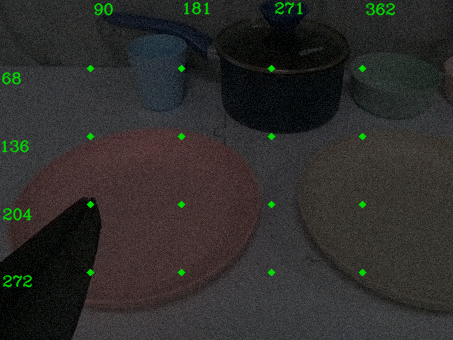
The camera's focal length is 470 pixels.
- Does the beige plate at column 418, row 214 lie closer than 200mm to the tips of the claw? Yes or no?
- No.
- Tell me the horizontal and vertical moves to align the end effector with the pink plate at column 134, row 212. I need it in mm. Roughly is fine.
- Left 110mm and down 252mm.
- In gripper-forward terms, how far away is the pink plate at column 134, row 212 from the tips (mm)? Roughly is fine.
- 266mm.
